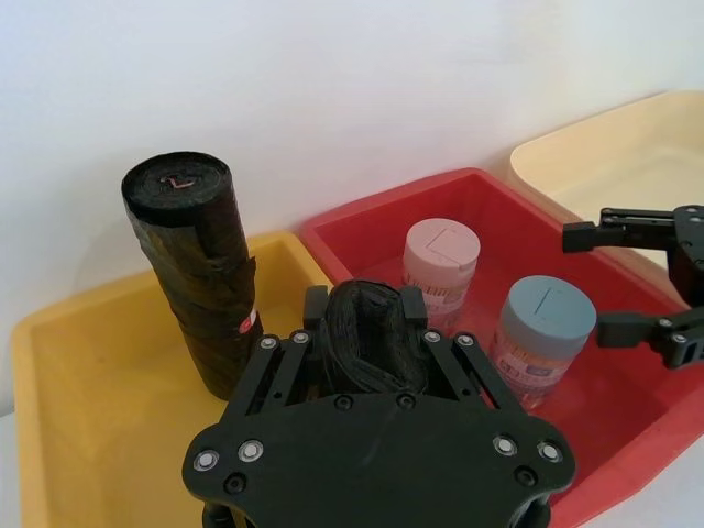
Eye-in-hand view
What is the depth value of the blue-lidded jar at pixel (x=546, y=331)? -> Roughly 24.4 centimetres.
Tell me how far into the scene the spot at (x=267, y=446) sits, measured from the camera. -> Roughly 9.9 centimetres.
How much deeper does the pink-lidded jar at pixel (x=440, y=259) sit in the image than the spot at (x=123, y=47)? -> Roughly 9.2 centimetres.
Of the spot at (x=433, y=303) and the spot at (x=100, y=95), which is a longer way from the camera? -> The spot at (x=433, y=303).
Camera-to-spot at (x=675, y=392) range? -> Roughly 28.9 centimetres.
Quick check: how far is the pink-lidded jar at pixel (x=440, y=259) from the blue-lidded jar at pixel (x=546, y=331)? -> Roughly 8.0 centimetres.
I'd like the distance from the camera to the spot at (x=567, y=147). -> Roughly 46.2 centimetres.
